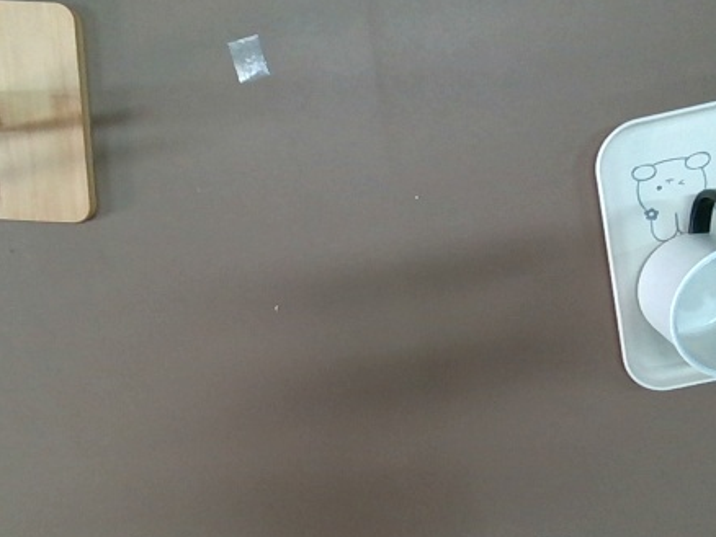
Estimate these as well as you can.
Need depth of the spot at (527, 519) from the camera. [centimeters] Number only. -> 54.3
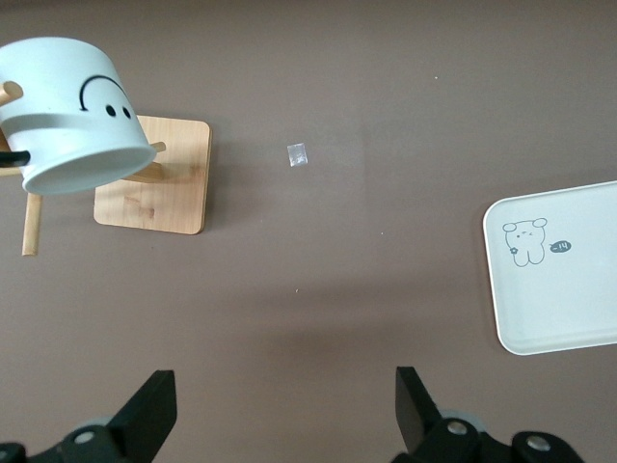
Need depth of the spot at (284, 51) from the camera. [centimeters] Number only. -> 52.1
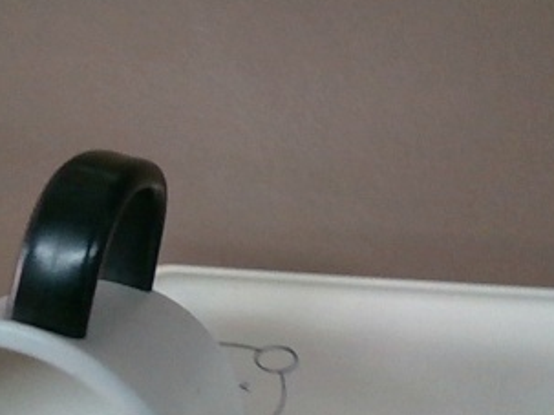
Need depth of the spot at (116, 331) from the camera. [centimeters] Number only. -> 14.4
